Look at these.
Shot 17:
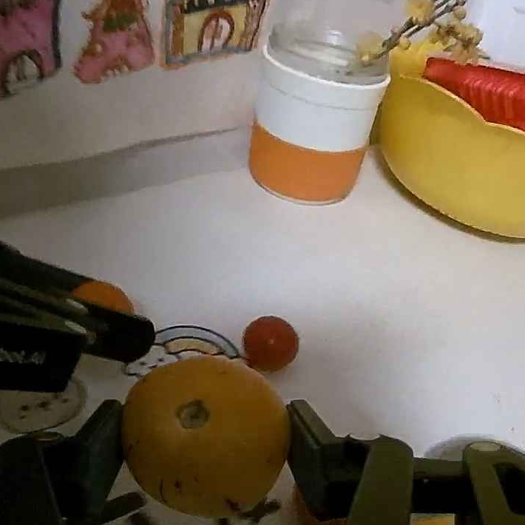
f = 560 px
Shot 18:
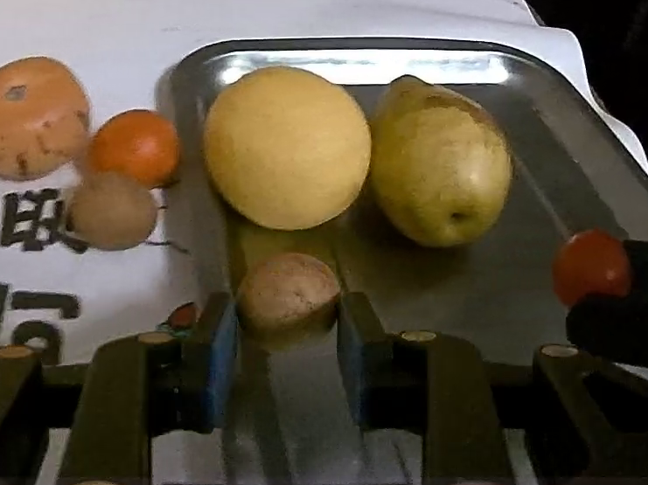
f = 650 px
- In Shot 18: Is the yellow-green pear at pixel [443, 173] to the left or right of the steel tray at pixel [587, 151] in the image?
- Left
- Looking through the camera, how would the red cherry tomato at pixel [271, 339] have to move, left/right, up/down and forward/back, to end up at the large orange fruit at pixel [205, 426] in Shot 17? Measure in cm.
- Left: 3 centimetres, then down: 1 centimetre, then back: 11 centimetres
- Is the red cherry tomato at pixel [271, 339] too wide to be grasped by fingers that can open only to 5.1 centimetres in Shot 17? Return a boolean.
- False
